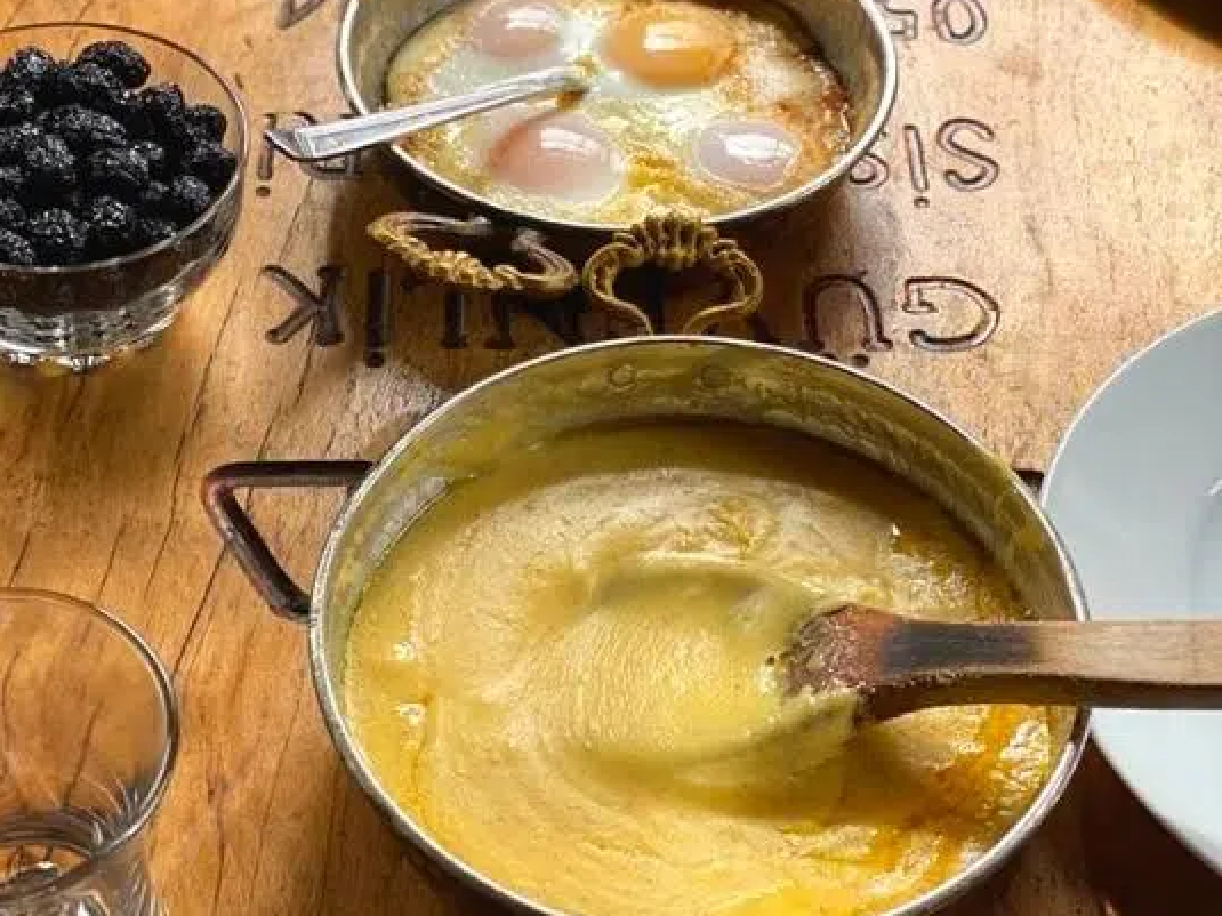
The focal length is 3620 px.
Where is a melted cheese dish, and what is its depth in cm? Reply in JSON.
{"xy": [668, 681], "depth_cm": 92.0}
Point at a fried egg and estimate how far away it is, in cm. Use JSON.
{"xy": [638, 106], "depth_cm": 110.8}
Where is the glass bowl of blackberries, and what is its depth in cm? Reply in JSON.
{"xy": [60, 186], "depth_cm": 101.0}
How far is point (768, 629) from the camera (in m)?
0.930
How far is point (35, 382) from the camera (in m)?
1.053
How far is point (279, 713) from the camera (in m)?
0.965
